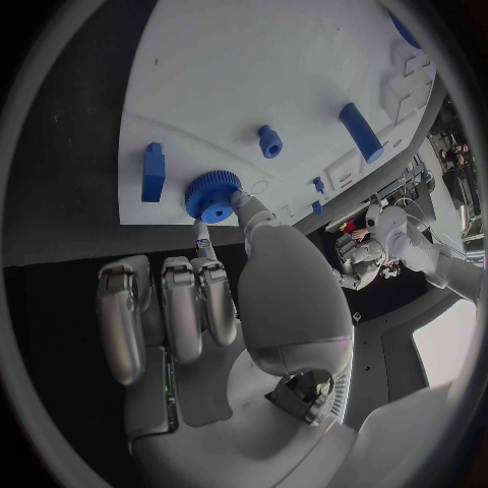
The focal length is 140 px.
Prompt: Is the round blue toothed gear closer to the camera than the blue block located at (155, 172)? Answer closer if so, farther if not.
Response: Farther.

Prompt: Please say which way the blue block located at (155, 172) must be moved horizontally for it to be centred in this photo.
Response: Right.

